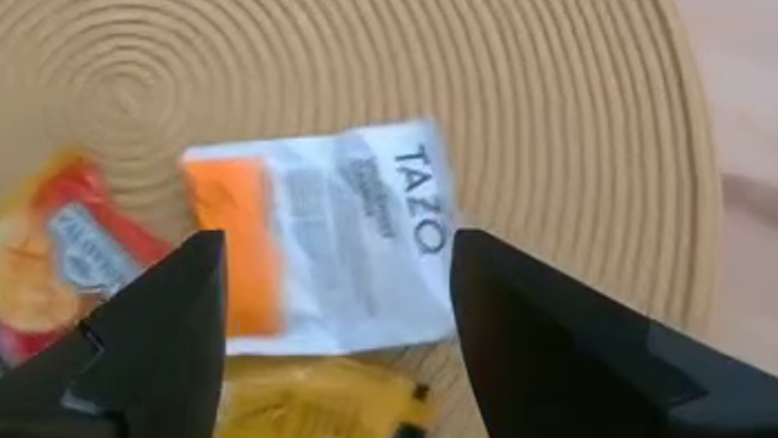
> Report the depth value at the white Tazo sachet near (x=329, y=206). Report lengths in mm. Format: JSON
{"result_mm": 220}
